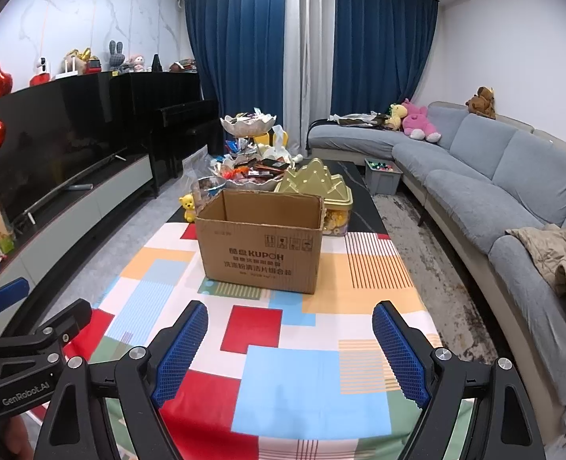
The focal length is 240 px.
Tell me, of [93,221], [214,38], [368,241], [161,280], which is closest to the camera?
[161,280]

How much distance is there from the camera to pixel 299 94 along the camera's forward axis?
7.995 ft

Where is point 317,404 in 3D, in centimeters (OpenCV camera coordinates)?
(4.8, 24.8, 28.2)

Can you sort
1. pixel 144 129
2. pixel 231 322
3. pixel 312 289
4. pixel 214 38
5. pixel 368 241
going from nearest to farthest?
pixel 231 322 → pixel 312 289 → pixel 368 241 → pixel 144 129 → pixel 214 38

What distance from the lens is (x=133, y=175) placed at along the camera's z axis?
4.956 feet

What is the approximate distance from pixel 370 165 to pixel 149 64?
2384 millimetres

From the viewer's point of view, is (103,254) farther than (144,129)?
No

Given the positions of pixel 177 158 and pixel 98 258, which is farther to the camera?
pixel 177 158

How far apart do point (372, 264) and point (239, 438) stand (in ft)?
1.501

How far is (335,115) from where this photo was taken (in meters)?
2.177

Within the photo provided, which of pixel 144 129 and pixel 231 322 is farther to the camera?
pixel 144 129

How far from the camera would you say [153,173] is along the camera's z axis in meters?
1.765

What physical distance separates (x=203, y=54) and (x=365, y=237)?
293.2 centimetres

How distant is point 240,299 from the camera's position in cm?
46.0

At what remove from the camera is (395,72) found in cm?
215.4

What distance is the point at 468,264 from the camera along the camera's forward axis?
0.859 meters

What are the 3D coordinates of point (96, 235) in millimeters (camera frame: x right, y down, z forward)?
(-1258, 33, 1293)

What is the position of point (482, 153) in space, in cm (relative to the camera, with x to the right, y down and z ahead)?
(149.9, -59.1, 132.3)

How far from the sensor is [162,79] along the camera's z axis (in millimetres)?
1803

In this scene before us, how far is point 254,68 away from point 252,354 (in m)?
2.815

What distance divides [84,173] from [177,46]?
2.136 meters

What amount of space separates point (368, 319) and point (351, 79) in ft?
8.975

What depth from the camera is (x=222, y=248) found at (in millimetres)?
444
